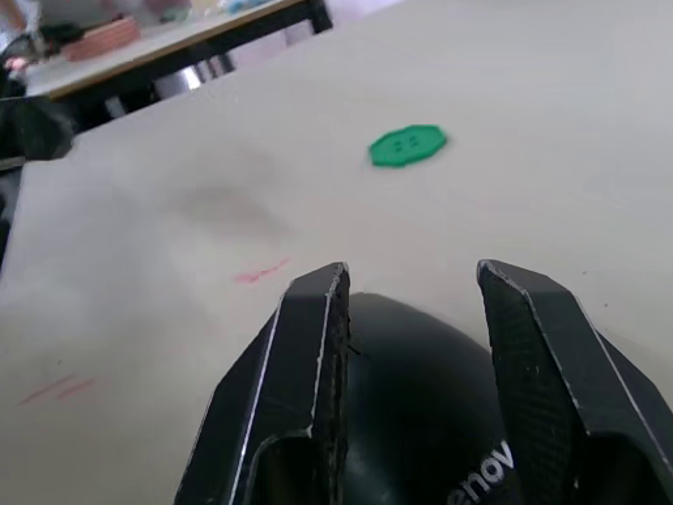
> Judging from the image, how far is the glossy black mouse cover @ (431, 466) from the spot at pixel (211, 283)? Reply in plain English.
My estimate is 6.2 inches.
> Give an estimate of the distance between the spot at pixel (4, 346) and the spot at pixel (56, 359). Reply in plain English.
Estimated: 1.7 inches.
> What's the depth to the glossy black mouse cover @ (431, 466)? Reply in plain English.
The depth is 3.9 inches.
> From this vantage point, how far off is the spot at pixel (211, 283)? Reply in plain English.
Its depth is about 9.3 inches.
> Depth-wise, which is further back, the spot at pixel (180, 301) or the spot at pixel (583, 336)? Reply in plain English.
The spot at pixel (180, 301), I'd say.
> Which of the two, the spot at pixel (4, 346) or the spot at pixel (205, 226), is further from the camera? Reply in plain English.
That would be the spot at pixel (205, 226).
